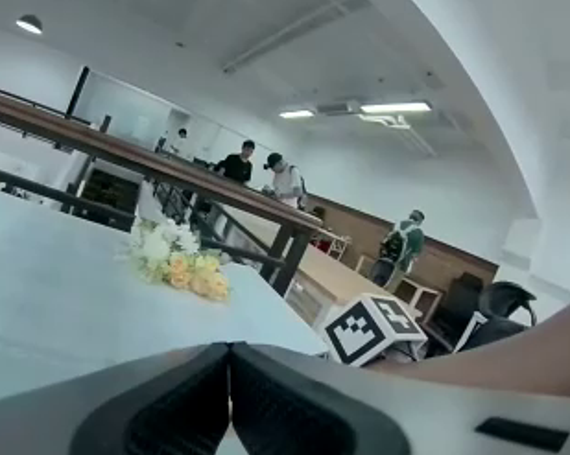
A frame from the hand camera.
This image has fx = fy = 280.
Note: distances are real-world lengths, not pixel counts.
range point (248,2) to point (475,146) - 3.84 meters
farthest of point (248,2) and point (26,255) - point (248,2)
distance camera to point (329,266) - 1.79 meters
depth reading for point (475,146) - 3.80 meters
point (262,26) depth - 3.56 meters
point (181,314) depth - 0.47 meters
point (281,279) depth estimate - 1.21 meters
